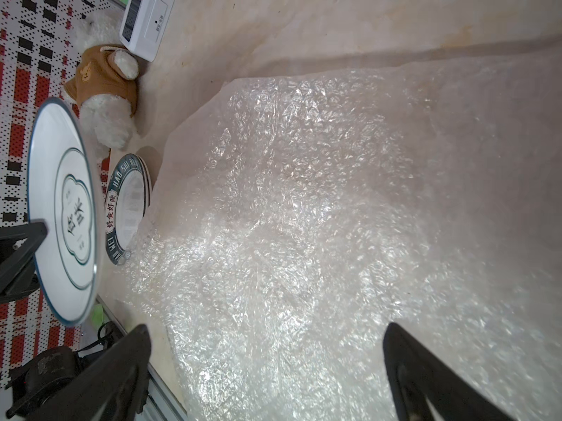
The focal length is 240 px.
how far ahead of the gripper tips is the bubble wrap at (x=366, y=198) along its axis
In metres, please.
~0.111 m
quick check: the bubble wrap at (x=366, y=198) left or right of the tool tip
right
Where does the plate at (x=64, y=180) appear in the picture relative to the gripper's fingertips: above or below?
above
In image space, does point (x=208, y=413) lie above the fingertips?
no
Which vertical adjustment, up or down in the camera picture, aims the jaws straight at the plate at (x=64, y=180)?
up
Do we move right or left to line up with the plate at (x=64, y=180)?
left
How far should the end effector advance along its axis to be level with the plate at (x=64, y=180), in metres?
~0.143 m
